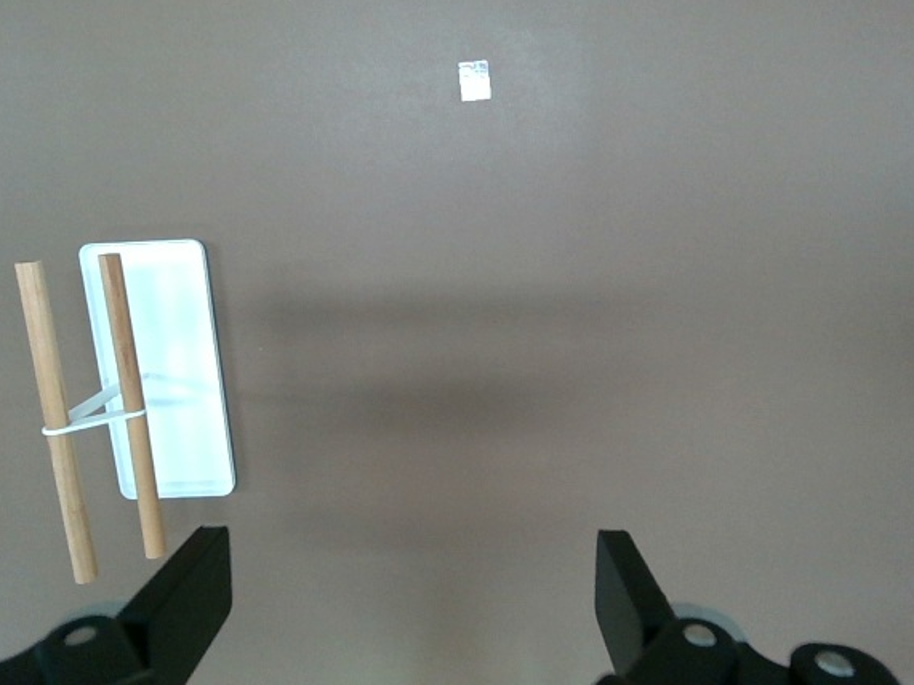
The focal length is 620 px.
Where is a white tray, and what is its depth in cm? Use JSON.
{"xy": [167, 272], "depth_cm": 53.4}
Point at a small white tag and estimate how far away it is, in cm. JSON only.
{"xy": [473, 72], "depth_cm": 50.8}
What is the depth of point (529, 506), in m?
0.590
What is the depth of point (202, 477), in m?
0.574
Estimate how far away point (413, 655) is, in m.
0.623
